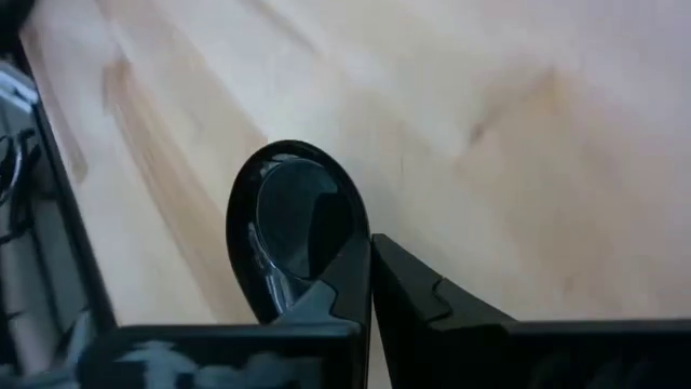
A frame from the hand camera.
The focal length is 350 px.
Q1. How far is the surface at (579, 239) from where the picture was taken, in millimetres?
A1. Approx. 99 mm.

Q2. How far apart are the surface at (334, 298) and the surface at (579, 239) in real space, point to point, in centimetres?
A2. Approx. 7.6 cm.

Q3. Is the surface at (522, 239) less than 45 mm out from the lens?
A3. No.

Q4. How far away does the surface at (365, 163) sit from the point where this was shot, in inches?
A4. Approx. 5.4 in.

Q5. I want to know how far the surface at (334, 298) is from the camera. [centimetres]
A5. Approx. 6.6 cm.

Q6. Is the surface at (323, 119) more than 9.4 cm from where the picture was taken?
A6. Yes.

